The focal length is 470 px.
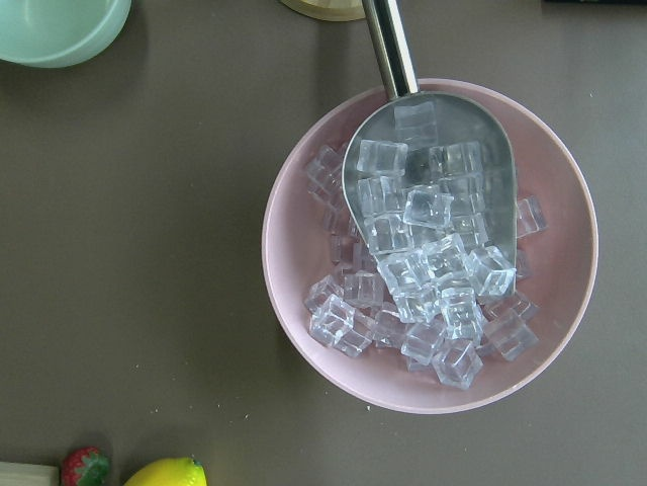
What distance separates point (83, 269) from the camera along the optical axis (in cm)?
38.1

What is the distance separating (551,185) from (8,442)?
18.10 inches

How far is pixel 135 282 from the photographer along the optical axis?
380 mm

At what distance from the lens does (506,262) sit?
0.281 meters

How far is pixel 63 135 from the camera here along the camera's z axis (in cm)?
38.1

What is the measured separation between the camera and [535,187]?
31.3 centimetres

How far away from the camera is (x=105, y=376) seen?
38.1 centimetres

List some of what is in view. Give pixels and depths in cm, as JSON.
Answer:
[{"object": "pink ice bowl", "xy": [403, 390], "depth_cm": 30.2}]

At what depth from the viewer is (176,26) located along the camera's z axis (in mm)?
379

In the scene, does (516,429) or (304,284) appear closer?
(304,284)

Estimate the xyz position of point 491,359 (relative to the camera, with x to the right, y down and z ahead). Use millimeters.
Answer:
(109, 77, 305)

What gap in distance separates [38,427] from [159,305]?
14.2cm

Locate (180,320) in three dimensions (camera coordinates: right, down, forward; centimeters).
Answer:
(-11.7, 6.4, 37.9)

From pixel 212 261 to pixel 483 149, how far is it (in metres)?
0.223

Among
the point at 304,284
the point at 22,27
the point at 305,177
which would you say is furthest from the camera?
the point at 22,27

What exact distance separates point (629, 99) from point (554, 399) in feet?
0.805

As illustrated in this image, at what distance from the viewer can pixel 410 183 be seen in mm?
289
